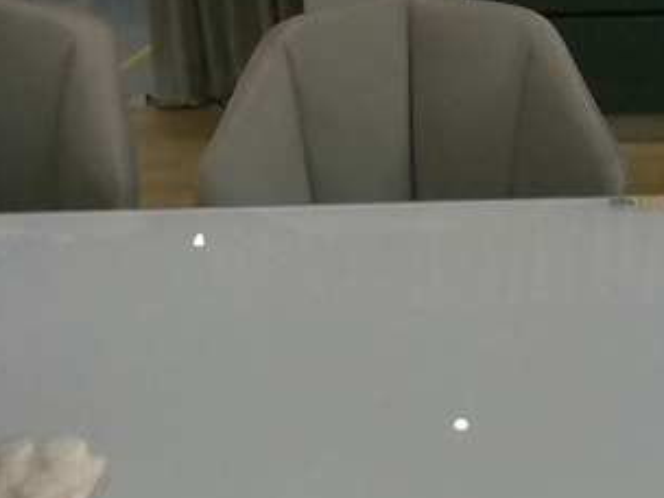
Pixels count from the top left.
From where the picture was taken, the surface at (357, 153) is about 104 cm away.
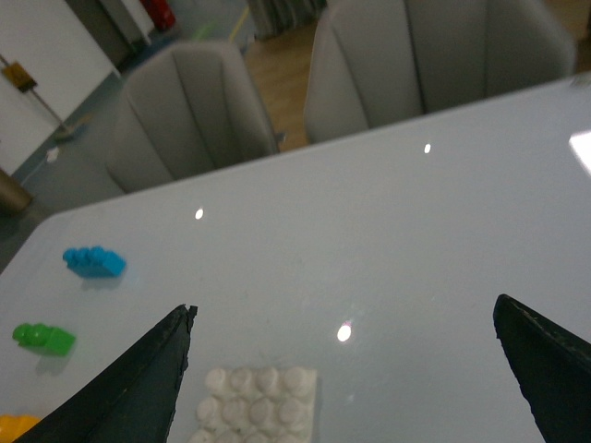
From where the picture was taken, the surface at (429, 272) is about 43 cm away.
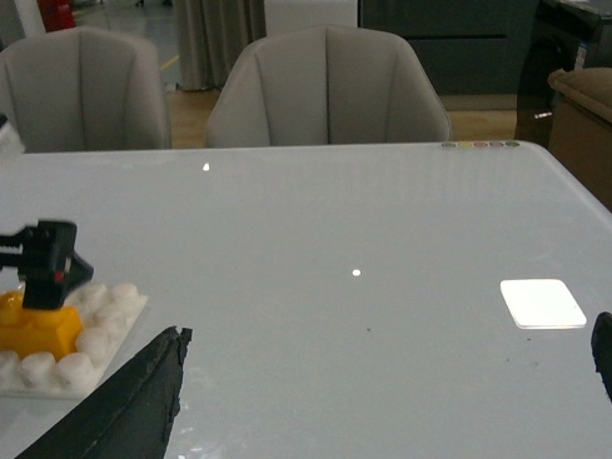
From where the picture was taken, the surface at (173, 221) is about 68 cm away.
